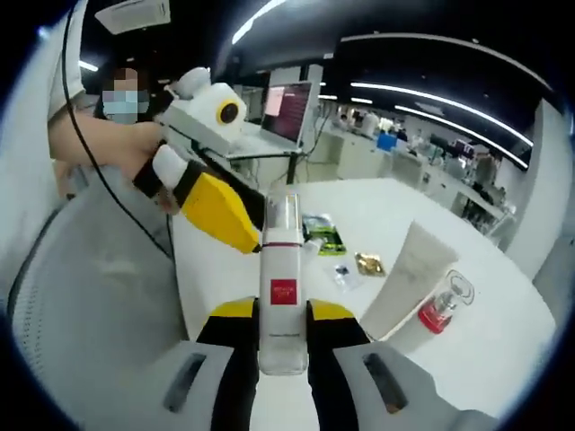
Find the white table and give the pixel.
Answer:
(503, 332)

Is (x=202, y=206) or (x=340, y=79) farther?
(x=340, y=79)

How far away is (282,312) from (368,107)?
543.0 cm

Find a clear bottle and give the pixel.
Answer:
(283, 296)

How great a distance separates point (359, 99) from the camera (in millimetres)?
4044

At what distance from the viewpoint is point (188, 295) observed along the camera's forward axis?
0.255m

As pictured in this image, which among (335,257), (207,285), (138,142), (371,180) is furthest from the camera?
(371,180)

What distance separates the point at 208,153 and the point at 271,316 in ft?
0.537

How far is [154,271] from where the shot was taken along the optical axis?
279 mm

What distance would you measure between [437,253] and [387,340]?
4.81 inches

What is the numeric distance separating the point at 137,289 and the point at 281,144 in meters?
0.622

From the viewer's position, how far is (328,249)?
1.304 feet

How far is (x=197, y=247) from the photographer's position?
35.5cm

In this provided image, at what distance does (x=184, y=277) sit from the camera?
28.4 cm

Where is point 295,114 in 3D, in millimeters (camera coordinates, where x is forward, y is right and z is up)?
(594, 37, 354)

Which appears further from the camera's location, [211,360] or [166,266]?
[166,266]

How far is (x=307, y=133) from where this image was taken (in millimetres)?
591

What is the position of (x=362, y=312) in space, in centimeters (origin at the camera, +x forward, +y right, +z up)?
(26.4, 12.7, -15.8)

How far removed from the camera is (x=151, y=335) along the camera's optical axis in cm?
17.6
